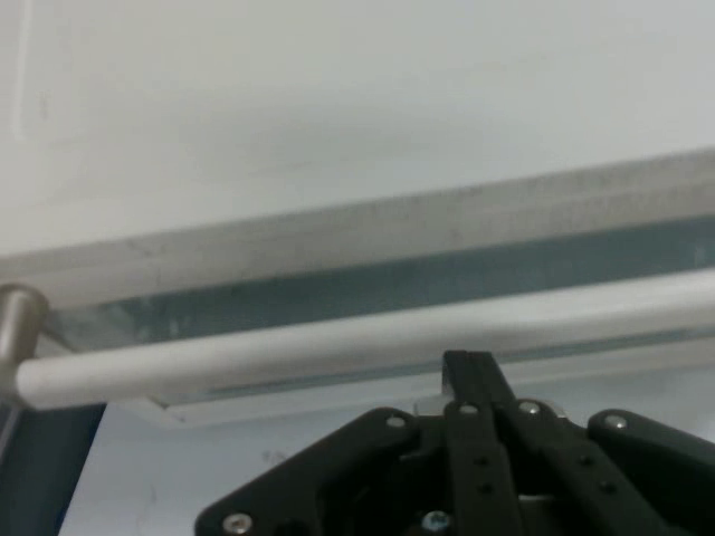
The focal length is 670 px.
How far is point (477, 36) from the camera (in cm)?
28.3
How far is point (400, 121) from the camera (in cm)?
27.2
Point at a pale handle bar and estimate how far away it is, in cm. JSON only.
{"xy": [313, 348], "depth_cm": 25.0}
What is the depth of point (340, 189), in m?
0.262
